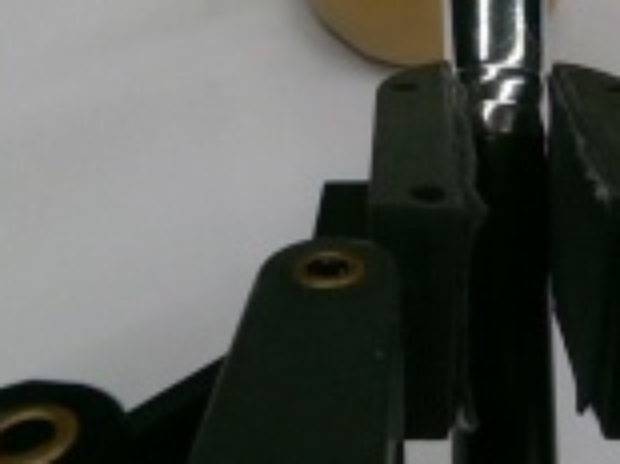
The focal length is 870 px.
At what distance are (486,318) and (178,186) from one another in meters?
0.128

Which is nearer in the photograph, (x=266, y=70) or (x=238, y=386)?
(x=238, y=386)

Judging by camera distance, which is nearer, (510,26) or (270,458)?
(270,458)

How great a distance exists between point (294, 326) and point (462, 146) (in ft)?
0.103

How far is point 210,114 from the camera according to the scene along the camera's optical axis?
22.3 cm

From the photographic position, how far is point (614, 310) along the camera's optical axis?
76mm

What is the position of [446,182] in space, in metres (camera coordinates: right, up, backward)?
(0.012, 0.005, -0.078)

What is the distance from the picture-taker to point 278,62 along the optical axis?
0.236m

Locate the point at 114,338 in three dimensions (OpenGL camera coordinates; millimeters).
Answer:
(-39, -21, -187)

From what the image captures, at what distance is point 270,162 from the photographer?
216 millimetres

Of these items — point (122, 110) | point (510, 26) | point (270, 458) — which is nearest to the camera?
point (270, 458)

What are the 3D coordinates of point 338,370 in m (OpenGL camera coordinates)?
(0.002, -0.009, -0.062)

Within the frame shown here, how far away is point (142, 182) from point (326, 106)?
5.1 centimetres

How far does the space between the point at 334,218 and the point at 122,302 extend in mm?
112

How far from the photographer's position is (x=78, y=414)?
2.63 inches

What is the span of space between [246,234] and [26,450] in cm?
13.9

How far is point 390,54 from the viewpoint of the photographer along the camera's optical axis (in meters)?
0.230

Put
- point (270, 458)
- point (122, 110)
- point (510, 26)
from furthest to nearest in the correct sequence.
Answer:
1. point (122, 110)
2. point (510, 26)
3. point (270, 458)

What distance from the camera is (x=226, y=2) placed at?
24.8 centimetres

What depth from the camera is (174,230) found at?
0.202m

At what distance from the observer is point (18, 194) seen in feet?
0.674
